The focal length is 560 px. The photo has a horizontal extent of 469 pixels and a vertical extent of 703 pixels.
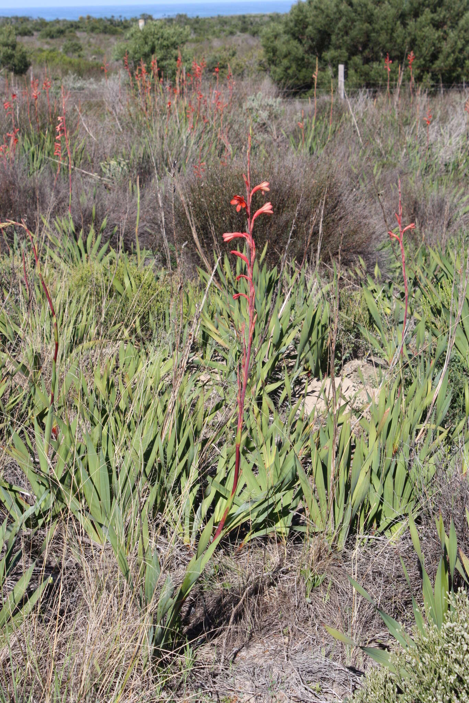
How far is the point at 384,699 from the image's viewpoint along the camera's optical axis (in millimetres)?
1279

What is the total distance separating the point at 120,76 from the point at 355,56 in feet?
23.5

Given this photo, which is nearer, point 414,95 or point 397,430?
point 397,430

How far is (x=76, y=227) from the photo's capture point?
4309 millimetres

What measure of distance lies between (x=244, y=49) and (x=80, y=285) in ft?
110

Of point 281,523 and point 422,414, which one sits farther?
point 422,414

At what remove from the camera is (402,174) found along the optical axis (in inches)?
212

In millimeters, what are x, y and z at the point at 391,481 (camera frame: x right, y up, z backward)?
(499, -413, -1780)

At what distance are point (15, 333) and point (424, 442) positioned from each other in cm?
198

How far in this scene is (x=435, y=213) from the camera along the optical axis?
4.55 metres

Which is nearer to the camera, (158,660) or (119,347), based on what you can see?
(158,660)

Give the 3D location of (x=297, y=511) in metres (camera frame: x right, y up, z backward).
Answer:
(0.22, -0.55, -1.93)

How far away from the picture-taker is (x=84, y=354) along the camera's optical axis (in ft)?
8.13

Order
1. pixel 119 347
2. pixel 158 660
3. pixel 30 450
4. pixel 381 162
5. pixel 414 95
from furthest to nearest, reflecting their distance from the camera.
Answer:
pixel 414 95 > pixel 381 162 > pixel 119 347 > pixel 30 450 > pixel 158 660

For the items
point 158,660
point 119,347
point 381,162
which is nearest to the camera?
point 158,660

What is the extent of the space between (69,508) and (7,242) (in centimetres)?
277

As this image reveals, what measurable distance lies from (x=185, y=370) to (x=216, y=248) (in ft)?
4.41

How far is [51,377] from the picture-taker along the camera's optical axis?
2.17 metres

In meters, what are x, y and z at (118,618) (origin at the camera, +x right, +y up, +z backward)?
(-0.28, -0.64, -1.35)

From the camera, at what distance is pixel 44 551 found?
1.66 metres

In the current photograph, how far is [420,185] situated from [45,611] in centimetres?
451

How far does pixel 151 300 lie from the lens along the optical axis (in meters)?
3.06

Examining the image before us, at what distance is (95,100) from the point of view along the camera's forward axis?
9.37 m
